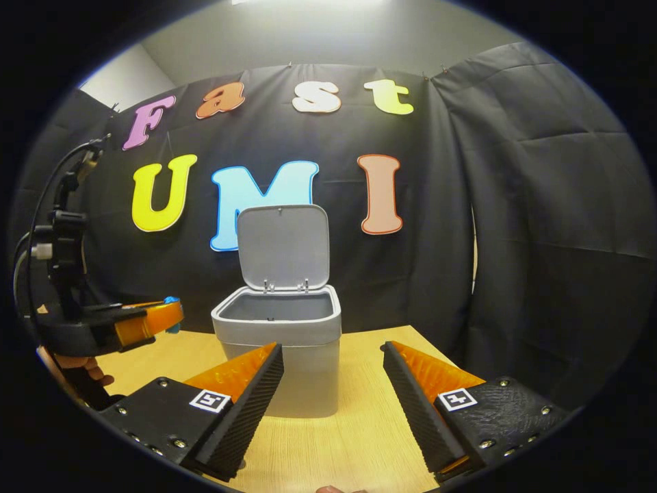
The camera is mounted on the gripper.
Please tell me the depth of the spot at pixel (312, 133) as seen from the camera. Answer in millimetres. Looks like 652mm.
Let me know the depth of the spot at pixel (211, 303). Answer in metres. About 0.656m.
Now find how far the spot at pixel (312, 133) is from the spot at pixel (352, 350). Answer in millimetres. It's about 821mm.
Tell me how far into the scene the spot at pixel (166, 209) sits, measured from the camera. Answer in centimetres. Around 59.2cm.
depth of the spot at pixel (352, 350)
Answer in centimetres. It's about 59.8cm away.
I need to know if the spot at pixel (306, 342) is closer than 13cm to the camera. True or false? False.
